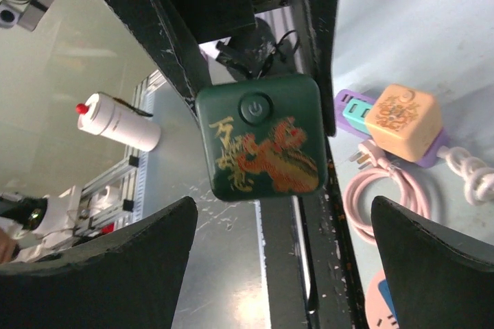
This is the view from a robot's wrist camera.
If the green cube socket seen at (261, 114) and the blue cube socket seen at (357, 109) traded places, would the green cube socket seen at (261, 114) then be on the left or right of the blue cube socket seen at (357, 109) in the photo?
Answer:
right
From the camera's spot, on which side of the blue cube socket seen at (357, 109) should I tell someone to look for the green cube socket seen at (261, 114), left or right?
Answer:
left
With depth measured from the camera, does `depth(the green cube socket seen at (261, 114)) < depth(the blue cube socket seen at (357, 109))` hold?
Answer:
yes
